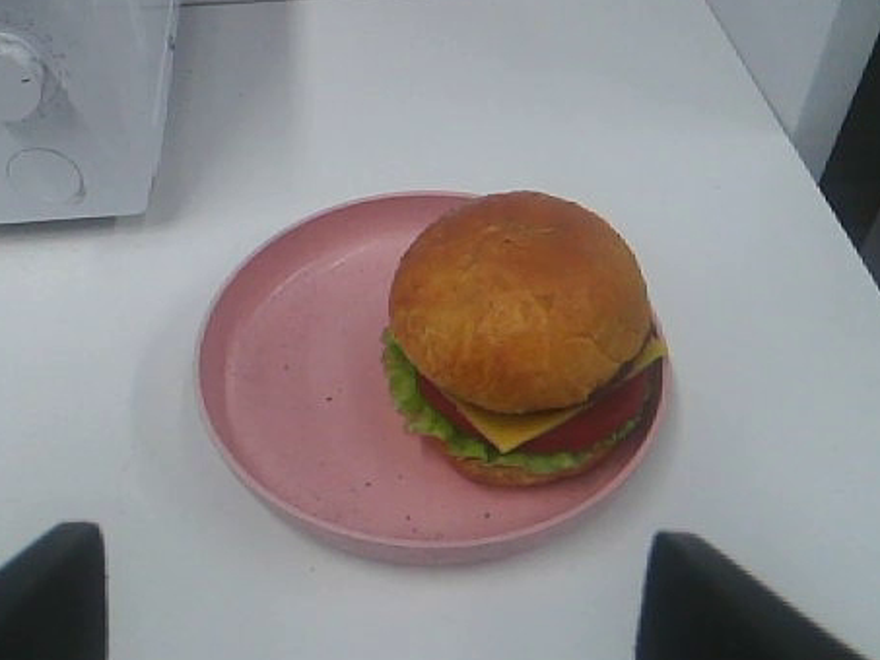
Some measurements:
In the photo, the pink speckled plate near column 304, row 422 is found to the left of the gripper.
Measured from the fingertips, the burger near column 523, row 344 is 22.3 cm away.
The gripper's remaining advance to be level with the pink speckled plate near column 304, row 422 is 28.8 cm.
